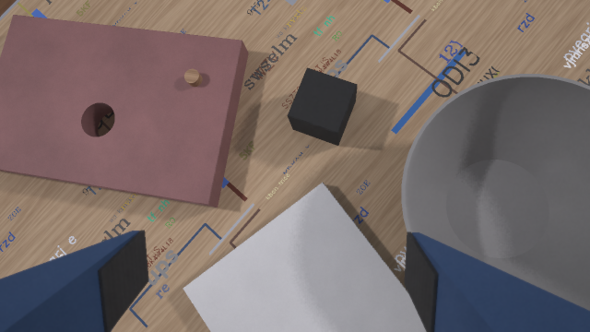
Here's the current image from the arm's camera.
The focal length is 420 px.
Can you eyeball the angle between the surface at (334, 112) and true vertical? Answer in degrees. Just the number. 90
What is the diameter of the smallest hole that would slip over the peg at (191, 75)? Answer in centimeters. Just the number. 1
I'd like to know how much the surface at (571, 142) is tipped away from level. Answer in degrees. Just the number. 54
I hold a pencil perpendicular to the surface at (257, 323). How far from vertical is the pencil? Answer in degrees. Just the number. 0
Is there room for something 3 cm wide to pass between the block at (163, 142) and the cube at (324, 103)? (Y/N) Y
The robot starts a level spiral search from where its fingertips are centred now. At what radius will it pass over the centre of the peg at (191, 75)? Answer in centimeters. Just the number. 15
